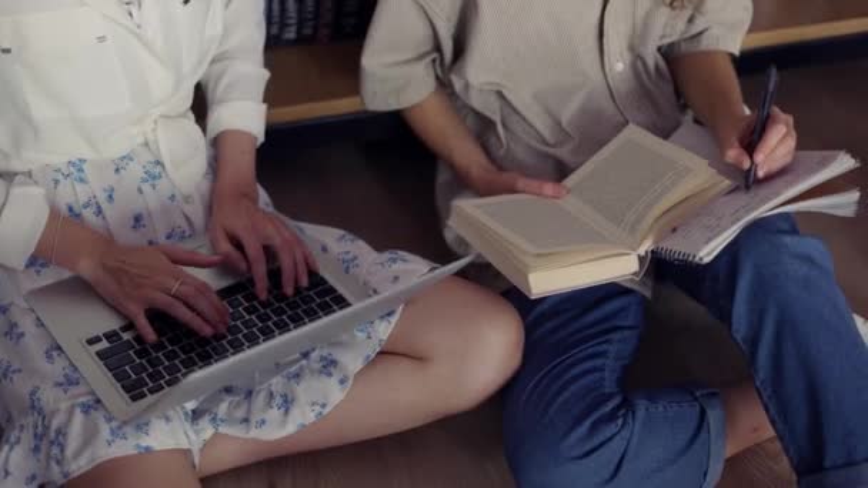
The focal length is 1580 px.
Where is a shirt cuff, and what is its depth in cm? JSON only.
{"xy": [705, 44], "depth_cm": 175.4}
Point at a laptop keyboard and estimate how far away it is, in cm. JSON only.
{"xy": [199, 350], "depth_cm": 146.9}
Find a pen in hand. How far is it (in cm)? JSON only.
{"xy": [761, 123], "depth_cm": 156.7}
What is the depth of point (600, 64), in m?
1.74
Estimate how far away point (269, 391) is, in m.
1.54
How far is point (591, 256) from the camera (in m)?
1.50
